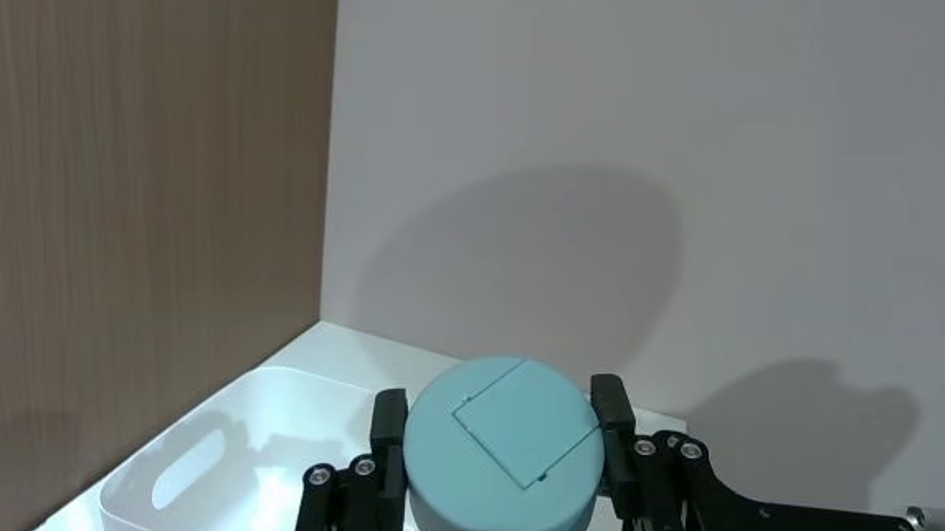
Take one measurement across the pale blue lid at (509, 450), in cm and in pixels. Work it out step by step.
Physical size ≈ 4.9 cm
Endpoints: (405, 459), (601, 443)
Size in pixels = √((601 − 405)² + (459 − 443)²) = 197 px
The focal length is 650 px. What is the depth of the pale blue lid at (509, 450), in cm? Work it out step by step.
Depth = focal length × physical size ÷ size in pixels = 650 × 4.9 ÷ 197 = 16.2 cm
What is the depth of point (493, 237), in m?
0.79
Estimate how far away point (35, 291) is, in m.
0.47
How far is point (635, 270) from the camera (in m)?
0.75
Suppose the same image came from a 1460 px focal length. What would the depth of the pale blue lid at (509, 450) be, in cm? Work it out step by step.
Depth = focal length × physical size ÷ size in pixels = 1460 × 4.9 ÷ 197 = 36.3 cm
